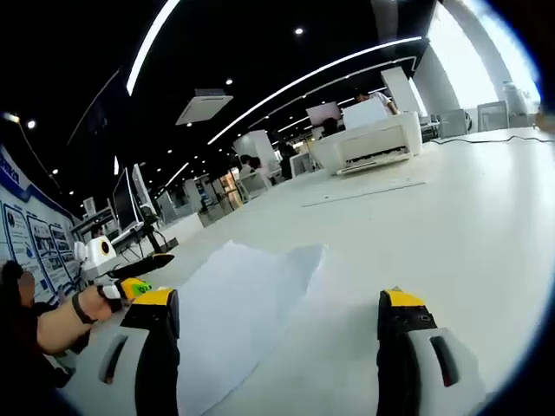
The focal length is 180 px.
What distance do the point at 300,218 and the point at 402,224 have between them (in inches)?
8.34

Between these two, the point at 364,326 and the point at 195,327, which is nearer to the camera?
the point at 364,326

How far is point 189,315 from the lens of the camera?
0.585ft

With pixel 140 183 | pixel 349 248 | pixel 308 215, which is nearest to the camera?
pixel 349 248

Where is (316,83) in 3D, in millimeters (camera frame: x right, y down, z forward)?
(1103, -3611, 4192)

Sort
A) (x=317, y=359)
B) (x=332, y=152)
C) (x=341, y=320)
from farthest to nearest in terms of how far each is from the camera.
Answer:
(x=332, y=152) → (x=341, y=320) → (x=317, y=359)

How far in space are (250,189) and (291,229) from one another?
2.857 metres

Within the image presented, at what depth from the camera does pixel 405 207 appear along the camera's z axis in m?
0.219

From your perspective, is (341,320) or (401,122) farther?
(401,122)

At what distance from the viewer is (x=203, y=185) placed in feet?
16.257

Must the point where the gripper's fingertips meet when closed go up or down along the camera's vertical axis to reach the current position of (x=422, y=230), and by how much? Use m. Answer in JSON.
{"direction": "up", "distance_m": 0.033}

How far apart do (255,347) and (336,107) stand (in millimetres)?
3439

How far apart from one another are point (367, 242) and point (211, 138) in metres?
5.587

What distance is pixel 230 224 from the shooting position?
597mm

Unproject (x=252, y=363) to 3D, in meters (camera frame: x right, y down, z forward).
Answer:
(-0.018, 0.111, 0.097)

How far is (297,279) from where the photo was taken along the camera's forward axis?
18.3 centimetres

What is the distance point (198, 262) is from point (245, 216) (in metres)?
0.281

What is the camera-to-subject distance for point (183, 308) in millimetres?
194

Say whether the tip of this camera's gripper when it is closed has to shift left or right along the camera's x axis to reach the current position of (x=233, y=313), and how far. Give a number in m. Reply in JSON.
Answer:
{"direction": "left", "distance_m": 0.057}

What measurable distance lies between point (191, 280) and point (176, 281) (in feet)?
0.179

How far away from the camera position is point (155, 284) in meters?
0.310

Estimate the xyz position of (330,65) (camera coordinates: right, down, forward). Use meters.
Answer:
(1.152, -3.176, 2.930)

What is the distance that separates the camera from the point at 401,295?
7.3 centimetres

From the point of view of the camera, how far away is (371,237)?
19.6 centimetres

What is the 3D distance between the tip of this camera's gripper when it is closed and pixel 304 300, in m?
0.034

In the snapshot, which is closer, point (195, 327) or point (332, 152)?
point (195, 327)

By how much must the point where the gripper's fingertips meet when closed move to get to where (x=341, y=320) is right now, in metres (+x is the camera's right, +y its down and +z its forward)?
(0.035, 0.025, -0.016)
